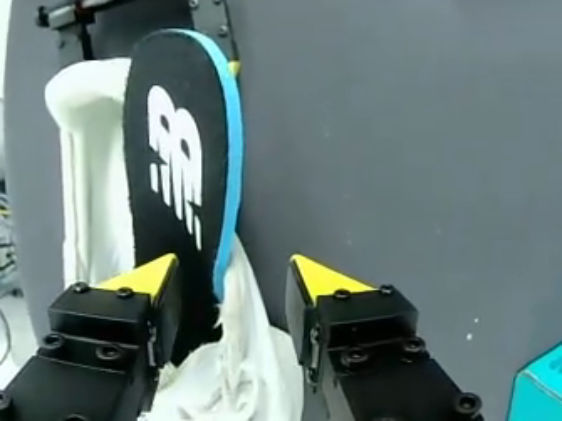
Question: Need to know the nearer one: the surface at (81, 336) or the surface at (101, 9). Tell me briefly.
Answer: Looks like the surface at (81, 336).

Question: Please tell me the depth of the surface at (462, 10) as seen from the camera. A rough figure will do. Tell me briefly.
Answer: The surface at (462, 10) sits about 224 millimeters away.

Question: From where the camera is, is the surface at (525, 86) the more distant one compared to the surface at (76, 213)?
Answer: Yes.

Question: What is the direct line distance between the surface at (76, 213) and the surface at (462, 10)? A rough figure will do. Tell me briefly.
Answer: Around 300 millimeters.

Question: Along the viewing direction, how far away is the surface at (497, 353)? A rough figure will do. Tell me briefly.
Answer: It's about 242 millimeters away.

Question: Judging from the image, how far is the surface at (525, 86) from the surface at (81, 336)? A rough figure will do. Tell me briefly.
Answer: Estimated: 320 millimeters.

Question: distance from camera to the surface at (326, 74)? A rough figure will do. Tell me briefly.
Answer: I'd estimate 229 millimeters.

